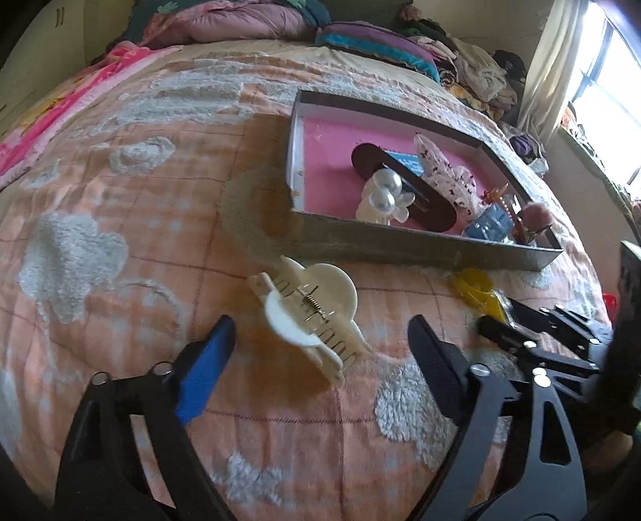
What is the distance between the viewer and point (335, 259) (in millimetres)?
157

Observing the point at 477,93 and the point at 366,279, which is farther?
the point at 477,93

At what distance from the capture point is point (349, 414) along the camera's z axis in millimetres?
107

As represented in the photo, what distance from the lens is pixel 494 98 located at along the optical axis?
1105 millimetres

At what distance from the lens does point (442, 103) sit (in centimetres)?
52.0

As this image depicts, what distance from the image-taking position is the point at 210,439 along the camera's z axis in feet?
0.28

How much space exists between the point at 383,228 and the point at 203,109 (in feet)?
0.92

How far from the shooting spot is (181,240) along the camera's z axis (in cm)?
14.3

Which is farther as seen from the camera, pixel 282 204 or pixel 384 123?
pixel 384 123

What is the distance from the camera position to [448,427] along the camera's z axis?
0.357 feet

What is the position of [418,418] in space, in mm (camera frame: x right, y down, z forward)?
(57, 94, 111)

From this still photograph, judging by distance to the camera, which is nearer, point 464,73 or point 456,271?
point 456,271

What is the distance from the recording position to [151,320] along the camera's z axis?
10.9 centimetres

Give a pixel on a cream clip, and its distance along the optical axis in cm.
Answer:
(311, 314), 10.2 cm

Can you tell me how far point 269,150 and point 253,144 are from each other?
0.02 meters

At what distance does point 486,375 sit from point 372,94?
19.51 inches

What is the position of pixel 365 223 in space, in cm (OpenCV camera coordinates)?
(2.4, -1.7, 12.9)

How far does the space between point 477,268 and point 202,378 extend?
0.21 m
